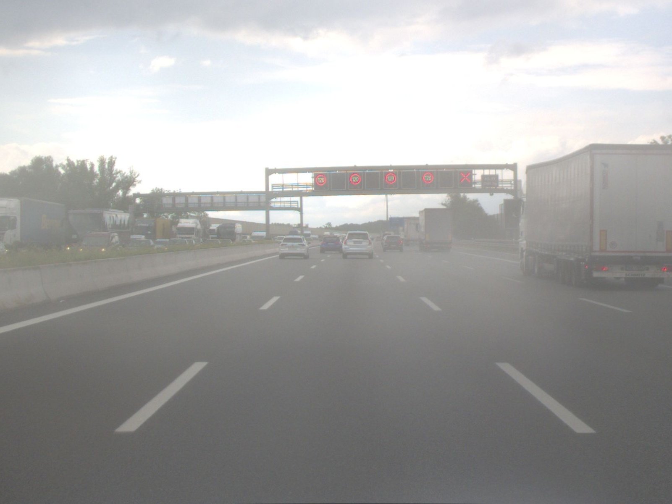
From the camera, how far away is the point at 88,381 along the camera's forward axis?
1502 cm

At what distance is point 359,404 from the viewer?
12.9 meters

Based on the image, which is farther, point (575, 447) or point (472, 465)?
point (575, 447)

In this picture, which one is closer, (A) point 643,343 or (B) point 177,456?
(B) point 177,456

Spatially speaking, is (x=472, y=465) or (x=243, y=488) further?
(x=472, y=465)

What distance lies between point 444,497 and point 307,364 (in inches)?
344

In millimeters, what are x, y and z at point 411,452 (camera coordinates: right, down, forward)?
(542, 1419, 10265)

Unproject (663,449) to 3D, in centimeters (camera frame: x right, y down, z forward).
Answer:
(238, 143, 1045)

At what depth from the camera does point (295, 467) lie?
374 inches

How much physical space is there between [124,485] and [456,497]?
2.01 meters

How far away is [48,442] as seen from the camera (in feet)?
34.6

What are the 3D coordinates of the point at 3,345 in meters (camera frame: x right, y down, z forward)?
(-4.55, 1.26, 19.75)

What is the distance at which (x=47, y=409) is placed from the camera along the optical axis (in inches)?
492

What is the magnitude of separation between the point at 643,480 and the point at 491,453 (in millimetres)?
1382

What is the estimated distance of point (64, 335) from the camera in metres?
21.5

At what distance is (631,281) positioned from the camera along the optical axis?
1500 inches

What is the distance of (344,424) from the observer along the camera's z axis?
1167cm

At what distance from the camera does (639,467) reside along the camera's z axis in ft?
31.3

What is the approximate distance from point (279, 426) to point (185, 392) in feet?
8.51

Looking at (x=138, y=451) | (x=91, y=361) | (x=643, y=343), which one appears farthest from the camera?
(x=643, y=343)

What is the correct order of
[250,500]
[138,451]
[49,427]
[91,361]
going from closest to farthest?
[250,500] < [138,451] < [49,427] < [91,361]

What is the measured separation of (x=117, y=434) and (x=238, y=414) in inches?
55.5

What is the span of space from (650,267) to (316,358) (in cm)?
2215
